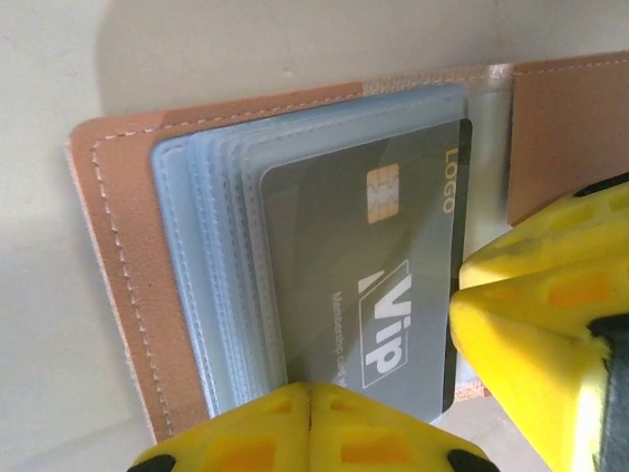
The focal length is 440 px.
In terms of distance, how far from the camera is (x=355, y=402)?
0.263 feet

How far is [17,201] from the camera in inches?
2.71

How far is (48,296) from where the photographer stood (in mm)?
76

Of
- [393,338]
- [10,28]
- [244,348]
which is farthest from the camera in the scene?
[393,338]

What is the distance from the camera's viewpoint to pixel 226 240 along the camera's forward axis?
0.249 ft

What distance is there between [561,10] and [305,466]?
0.447 ft

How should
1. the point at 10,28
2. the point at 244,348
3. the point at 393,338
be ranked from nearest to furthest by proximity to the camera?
1. the point at 10,28
2. the point at 244,348
3. the point at 393,338

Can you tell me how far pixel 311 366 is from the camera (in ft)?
0.306

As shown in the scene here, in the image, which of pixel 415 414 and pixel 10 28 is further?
pixel 415 414

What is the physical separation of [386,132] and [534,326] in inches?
1.76

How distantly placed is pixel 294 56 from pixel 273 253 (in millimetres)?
40

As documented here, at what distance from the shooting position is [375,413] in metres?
0.076

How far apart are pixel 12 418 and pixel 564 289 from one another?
4.18 inches

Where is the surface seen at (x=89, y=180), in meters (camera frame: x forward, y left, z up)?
(0.071, 0.037, 0.009)

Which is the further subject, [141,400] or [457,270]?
[457,270]

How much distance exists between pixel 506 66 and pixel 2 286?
119 mm

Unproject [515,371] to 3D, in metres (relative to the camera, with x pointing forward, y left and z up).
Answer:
(0.083, -0.038, -0.026)

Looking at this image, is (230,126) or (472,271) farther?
(472,271)

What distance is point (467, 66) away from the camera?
0.367 feet

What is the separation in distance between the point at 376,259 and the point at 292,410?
0.118 feet

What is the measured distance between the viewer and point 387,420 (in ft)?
0.239

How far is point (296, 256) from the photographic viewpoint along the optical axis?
8.3 centimetres

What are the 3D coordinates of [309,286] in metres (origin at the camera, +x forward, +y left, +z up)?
(0.087, 0.001, -0.010)
